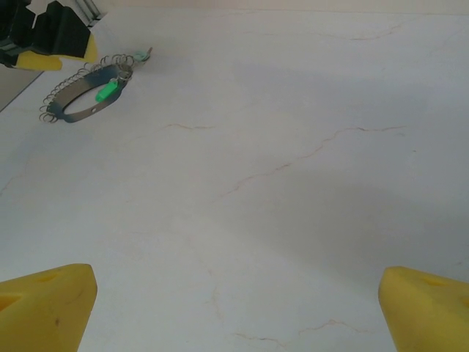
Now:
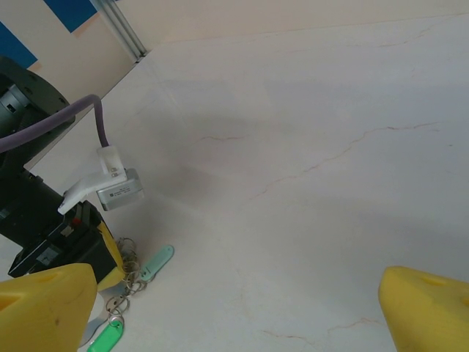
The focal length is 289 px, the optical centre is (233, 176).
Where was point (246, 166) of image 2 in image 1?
[216, 160]
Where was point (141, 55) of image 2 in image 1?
[94, 18]
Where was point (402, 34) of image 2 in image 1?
[374, 28]
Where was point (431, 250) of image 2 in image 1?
[393, 254]
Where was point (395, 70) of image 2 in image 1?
[366, 67]
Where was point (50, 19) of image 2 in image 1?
out of view
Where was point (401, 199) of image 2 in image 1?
[368, 202]
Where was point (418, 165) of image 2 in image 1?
[385, 169]
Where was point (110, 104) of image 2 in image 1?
[59, 75]
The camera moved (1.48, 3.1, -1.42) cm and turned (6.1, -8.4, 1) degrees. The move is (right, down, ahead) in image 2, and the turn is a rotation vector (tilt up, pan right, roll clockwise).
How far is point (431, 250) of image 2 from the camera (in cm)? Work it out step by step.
Same point in image 1: (393, 254)
Lens distortion: small
With the camera's turn undone = (393, 254) rotated by (-6.1, 8.4, -1) degrees = (463, 295)
Shift in y = 295 − 250 = 45 px
Pixels from centre = 295 − 176 = 119 px
Depth = (focal length × move down − pixels from centre × move ahead) / shift = (289 × 3.1 − 119 × (-1.42)) / 45 = (895.9 − (-168.98)) / 45 = 1064.88 / 45 = 23.7 cm
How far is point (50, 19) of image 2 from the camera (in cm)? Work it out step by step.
Same point in image 1: out of view, so can't triangulate
Depth by eye ≈ 68.1 cm
